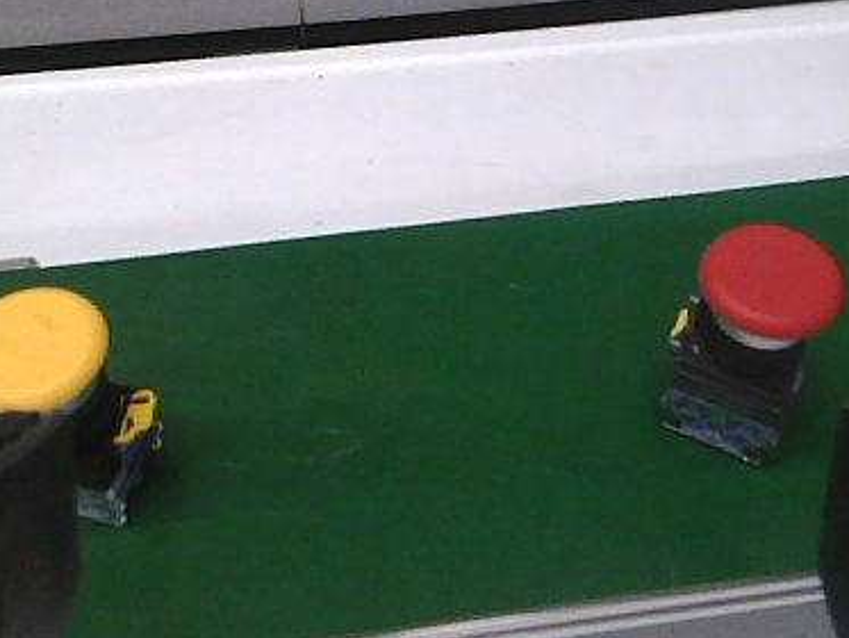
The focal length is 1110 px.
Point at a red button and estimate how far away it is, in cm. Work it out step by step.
Position in the image: (770, 279)
Endpoints: (699, 281), (843, 281)
Size in pixels = 843 - 699 = 144 px
Real size ≈ 3.7 cm
Distance from the camera = focal length · real size / size in pixels = 1110 · 3.7 / 144 = 28.5 cm
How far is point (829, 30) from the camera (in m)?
0.577
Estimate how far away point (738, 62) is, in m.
0.562
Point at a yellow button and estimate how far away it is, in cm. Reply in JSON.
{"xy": [33, 352], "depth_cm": 27.9}
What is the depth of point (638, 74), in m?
0.557
